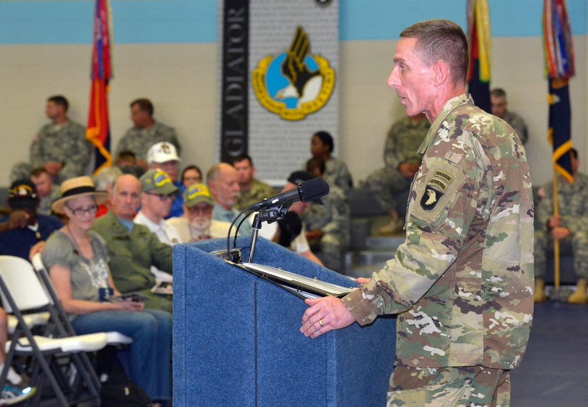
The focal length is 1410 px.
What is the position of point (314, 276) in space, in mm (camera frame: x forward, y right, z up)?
(3654, 53, -190)

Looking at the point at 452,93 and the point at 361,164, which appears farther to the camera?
the point at 361,164

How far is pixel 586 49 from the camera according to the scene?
1664 centimetres

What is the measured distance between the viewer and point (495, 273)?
10.3 feet

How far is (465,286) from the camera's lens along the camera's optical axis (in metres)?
3.16

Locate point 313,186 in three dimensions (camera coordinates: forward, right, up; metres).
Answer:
(3.38, 0.05, 0.04)

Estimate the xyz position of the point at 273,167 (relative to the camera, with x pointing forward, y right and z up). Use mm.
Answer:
(17415, -251, 440)

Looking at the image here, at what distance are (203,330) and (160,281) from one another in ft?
16.6

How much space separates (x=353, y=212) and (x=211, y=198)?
7.66 metres

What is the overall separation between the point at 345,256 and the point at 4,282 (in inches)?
302

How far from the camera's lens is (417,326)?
3.24m

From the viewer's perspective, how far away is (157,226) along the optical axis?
28.8 ft

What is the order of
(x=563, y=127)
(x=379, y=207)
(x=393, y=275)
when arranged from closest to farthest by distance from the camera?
(x=393, y=275), (x=563, y=127), (x=379, y=207)

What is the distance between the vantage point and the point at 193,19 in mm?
18201

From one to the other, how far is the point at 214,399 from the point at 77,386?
4022 mm

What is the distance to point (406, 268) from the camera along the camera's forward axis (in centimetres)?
305

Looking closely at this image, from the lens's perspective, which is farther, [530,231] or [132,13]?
[132,13]

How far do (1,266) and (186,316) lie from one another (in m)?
3.98

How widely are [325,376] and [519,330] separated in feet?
1.49

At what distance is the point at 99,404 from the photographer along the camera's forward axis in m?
7.03

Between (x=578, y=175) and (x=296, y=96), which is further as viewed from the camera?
(x=296, y=96)

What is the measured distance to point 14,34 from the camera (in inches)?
742

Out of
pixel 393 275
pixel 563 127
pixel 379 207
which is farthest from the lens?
pixel 379 207
